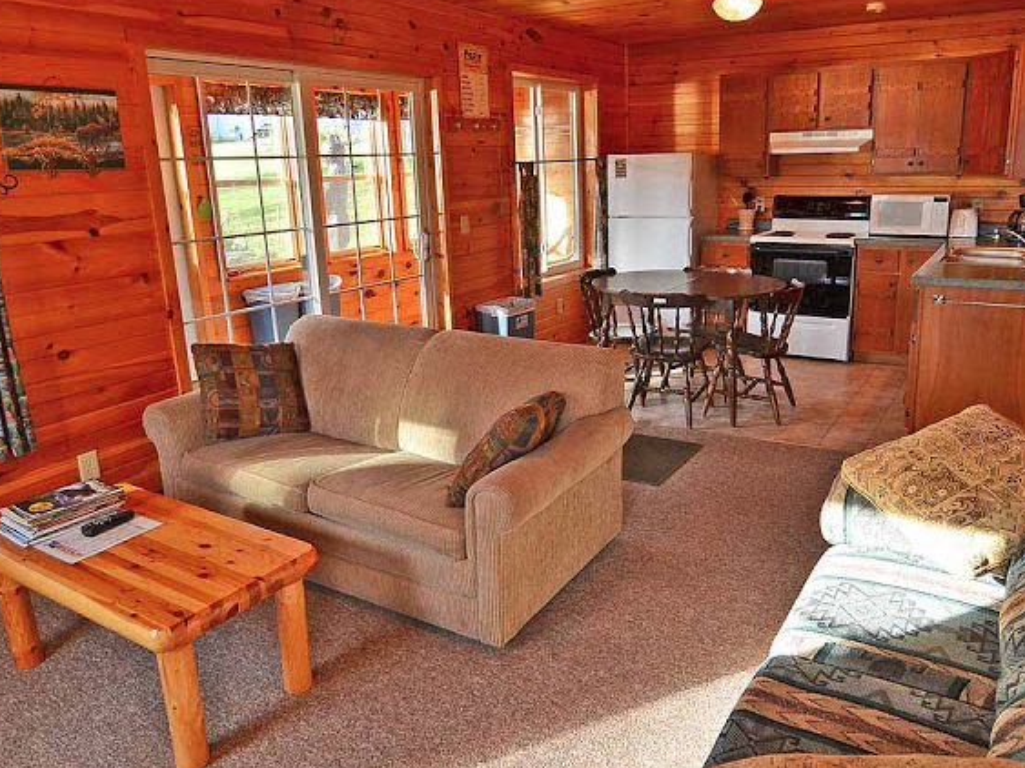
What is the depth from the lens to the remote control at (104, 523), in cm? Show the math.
Edge pixels: (81, 534), (135, 512)
True span parallel to the image plane: about 18.1 cm
Span in the image = sqrt((135 - 81)^2 + (534 - 512)^2) = 58 px
Focal length: about 780 px
Depth = focal length * true span / span in the image = 780 * 18.1 / 58 = 243.4 cm
